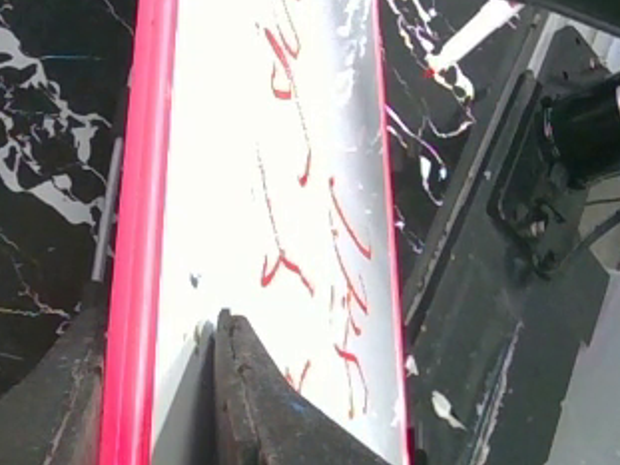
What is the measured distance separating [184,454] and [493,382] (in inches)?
16.30

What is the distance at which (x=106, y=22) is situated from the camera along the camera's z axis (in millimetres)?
392

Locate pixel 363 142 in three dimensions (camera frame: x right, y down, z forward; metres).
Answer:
(0.020, -0.035, 0.344)

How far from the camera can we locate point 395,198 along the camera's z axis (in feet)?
1.64

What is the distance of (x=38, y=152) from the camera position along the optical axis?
0.35 metres

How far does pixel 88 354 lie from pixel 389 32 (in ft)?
1.46

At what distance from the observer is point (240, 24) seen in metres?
0.19

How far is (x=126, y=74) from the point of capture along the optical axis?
1.292 feet

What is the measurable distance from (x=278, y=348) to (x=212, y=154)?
52 millimetres

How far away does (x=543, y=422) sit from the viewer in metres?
0.54

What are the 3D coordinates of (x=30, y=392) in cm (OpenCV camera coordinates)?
(-3.3, 1.9, 10.0)

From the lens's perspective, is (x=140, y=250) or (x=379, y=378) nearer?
(x=140, y=250)

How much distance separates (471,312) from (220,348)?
40.6 centimetres

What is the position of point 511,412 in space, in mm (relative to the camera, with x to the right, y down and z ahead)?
(114, 104, 522)

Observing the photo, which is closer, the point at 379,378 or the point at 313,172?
the point at 313,172

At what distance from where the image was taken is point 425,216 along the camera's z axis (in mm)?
513

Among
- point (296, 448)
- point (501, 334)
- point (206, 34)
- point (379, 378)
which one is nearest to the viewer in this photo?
point (296, 448)

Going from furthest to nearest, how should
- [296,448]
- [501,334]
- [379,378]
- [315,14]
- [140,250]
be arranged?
[501,334], [379,378], [315,14], [140,250], [296,448]

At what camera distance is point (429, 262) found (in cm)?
50.4

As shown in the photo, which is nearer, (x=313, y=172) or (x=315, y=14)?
(x=313, y=172)

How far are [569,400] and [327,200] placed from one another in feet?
1.15

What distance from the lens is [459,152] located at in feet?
1.80

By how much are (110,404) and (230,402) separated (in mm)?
16
